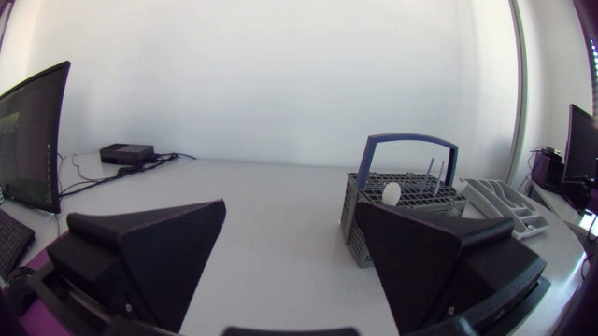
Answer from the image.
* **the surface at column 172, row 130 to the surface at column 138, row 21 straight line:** 56 cm
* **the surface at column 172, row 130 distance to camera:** 78 cm
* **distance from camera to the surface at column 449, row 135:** 80 cm
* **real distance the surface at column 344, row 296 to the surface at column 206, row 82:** 79 cm
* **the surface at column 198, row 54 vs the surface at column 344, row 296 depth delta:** 46 cm
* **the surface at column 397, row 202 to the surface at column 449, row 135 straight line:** 82 cm
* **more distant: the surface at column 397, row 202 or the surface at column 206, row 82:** the surface at column 206, row 82
